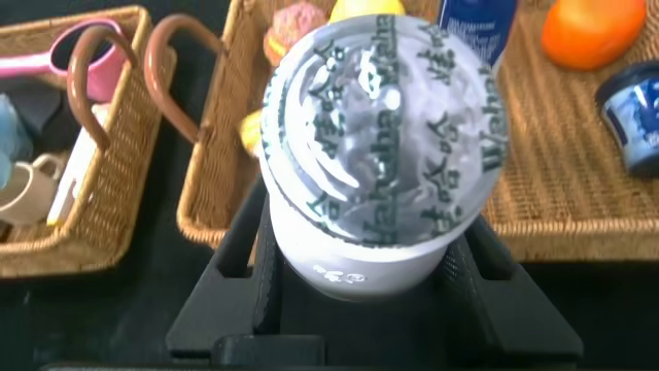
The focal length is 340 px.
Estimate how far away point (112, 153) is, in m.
0.316
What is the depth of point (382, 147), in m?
0.069
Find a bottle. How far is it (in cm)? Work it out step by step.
Position in the image: (477, 20)
Opposite edges: (437, 18), (508, 38)
Size in the image = sqrt((508 - 437)**2 + (38 - 18)**2) = 74 px
Actual size ~ 4.4 cm
Distance from the camera = focal length * actual size / size in the image = 340 * 4.4 / 74 = 20.2 cm
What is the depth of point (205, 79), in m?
0.409
